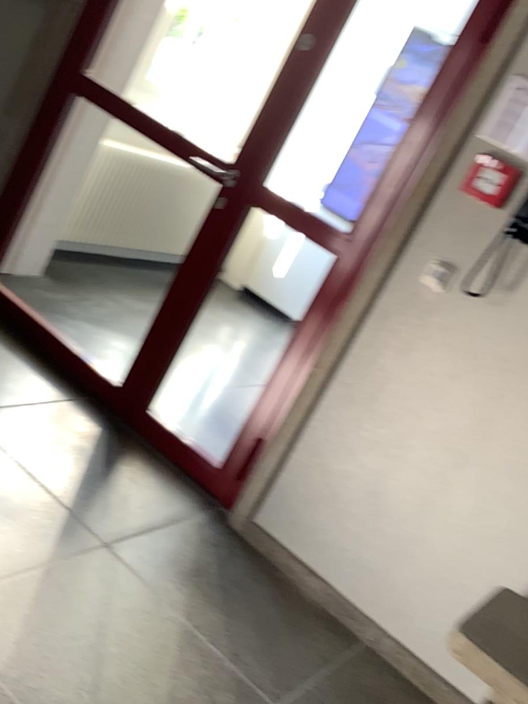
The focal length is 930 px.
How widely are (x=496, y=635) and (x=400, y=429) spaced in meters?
0.76

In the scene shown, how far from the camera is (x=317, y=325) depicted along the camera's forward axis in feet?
10.8

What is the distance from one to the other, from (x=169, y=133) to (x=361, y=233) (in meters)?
1.03

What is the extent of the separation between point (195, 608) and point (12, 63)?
97.5 inches

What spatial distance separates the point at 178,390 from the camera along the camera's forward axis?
4.47 m

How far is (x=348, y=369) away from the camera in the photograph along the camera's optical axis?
3163 mm

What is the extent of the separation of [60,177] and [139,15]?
2.78 feet

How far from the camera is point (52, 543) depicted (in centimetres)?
273

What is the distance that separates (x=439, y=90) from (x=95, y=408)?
5.75ft

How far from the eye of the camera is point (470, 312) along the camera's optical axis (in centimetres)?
297

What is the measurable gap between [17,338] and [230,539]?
4.18ft

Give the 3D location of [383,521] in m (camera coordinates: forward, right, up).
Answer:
(3.12, 0.39, -0.56)

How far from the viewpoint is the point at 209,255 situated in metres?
3.52

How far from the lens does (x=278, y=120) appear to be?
334cm

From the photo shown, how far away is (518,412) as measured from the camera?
2.90 metres

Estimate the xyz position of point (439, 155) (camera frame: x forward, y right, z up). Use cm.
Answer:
(301, 57, 64)

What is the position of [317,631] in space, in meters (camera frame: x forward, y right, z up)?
(3.04, 0.17, -0.88)

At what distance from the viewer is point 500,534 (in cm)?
293
